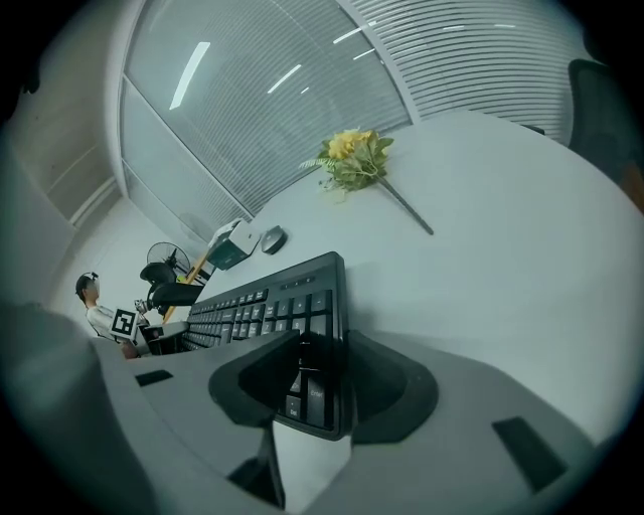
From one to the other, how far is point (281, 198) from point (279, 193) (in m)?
0.184

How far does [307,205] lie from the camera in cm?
36.5

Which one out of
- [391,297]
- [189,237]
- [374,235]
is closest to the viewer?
[391,297]

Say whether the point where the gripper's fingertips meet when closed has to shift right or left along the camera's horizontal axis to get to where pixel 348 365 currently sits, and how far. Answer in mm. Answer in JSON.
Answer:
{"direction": "right", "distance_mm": 25}

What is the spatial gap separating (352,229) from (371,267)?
72 mm

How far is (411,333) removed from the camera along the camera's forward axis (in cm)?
9.3

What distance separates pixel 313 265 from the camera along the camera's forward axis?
13.5 centimetres

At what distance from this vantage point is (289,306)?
12.3 cm

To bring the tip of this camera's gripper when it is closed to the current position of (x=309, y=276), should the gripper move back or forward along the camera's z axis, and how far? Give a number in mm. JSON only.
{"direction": "forward", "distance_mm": 25}

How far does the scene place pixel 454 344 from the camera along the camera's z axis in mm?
71

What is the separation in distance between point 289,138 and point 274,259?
0.611 meters

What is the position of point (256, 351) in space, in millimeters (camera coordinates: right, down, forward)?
(-34, 49, 66)

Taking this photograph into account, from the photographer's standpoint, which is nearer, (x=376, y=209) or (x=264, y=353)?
(x=264, y=353)

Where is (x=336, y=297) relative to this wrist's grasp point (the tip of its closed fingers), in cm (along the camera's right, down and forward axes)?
(1.8, -2.2, 0.6)

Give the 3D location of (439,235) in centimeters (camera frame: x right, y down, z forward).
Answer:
(11.1, -1.9, 12.3)

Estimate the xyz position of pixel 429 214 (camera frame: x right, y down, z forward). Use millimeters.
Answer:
(117, -45, 143)

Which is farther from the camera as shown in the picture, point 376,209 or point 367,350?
point 376,209

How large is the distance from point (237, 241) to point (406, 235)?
363 mm

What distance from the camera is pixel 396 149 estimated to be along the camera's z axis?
0.984 feet

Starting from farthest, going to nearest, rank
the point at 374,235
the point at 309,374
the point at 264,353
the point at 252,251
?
the point at 252,251 → the point at 374,235 → the point at 309,374 → the point at 264,353

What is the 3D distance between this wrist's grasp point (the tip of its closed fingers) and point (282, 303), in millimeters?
37

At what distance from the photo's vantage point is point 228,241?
339mm

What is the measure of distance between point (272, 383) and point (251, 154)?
92.6 cm

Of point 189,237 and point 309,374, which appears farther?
point 189,237

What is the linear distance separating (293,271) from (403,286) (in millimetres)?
99

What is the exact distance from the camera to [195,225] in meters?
1.391

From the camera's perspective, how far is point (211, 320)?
6.84 inches
